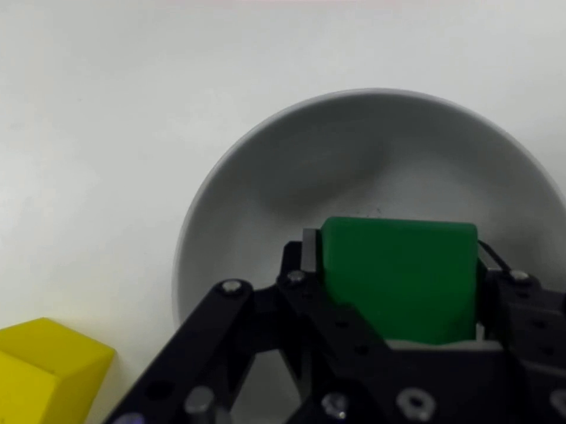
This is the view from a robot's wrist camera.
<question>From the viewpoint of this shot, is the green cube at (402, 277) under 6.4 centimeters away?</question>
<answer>no</answer>
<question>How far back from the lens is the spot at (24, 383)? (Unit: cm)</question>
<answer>Depth: 20.6 centimeters.</answer>
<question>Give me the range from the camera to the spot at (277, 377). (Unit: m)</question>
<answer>Around 0.198 meters.</answer>
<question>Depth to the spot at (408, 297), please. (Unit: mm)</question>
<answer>Around 140 millimeters.</answer>
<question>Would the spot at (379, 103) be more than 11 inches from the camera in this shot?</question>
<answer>no</answer>
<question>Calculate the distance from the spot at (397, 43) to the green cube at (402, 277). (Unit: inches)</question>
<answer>My estimate is 6.4 inches.</answer>
